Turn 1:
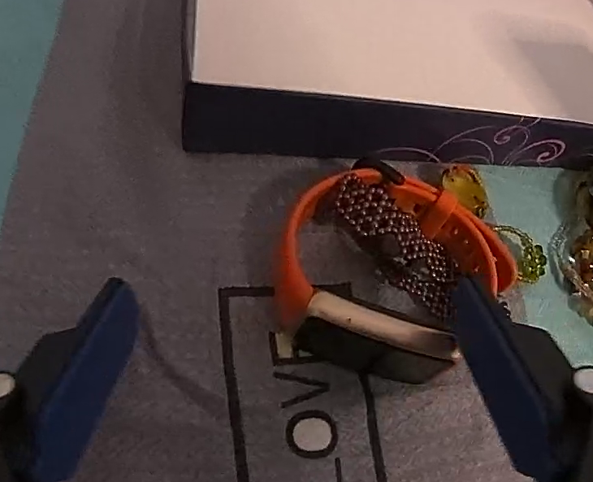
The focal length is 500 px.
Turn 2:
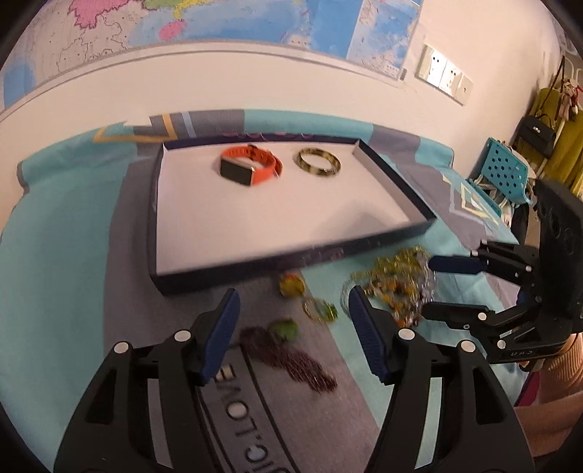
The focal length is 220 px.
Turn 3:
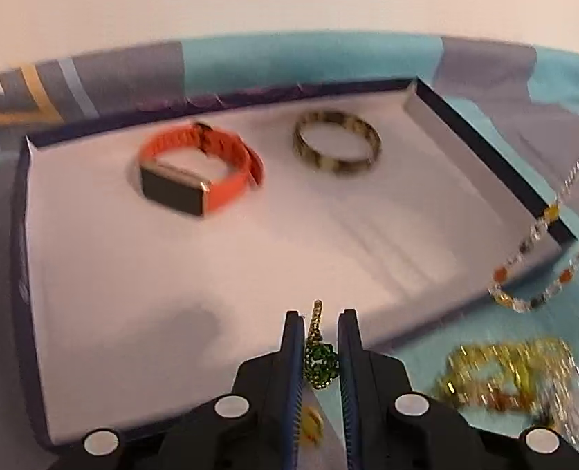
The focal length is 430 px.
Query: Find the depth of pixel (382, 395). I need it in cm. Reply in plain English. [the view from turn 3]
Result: Measured from the camera, pixel (382, 395) is 8.6 cm away.
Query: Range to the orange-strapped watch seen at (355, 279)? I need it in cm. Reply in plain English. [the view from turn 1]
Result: The distance from the camera to the orange-strapped watch seen at (355, 279) is 15.1 cm.
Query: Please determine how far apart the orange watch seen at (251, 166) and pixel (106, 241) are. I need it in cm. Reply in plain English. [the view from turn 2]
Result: The distance separating the orange watch seen at (251, 166) and pixel (106, 241) is roughly 16.6 cm.
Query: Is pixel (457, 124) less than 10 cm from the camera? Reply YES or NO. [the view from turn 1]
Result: NO.
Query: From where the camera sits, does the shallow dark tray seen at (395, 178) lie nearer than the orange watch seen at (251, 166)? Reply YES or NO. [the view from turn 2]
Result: NO.
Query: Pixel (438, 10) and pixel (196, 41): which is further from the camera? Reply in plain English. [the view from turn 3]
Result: Ranking pixel (438, 10) and pixel (196, 41) by depth, the farther comes out as pixel (438, 10).
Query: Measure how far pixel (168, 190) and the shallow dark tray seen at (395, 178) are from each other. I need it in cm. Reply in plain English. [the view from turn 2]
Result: distance from pixel (168, 190) to the shallow dark tray seen at (395, 178) is roughly 28.9 cm
